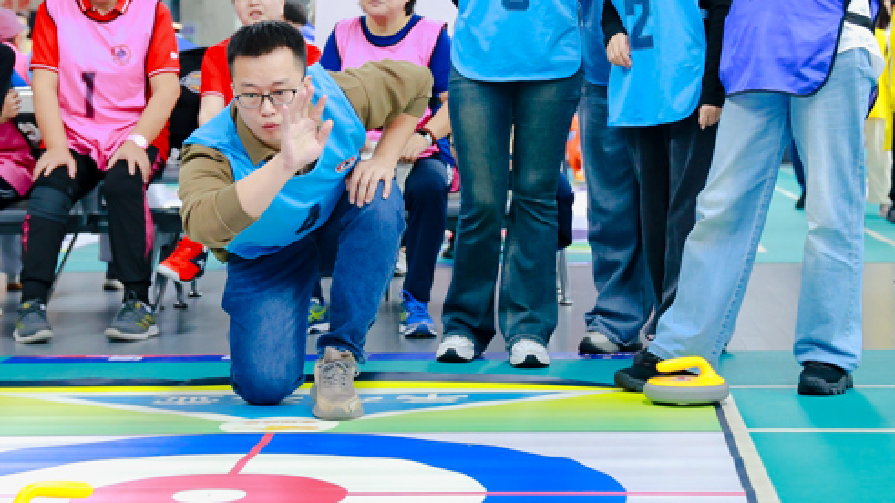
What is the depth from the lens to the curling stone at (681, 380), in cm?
330.9
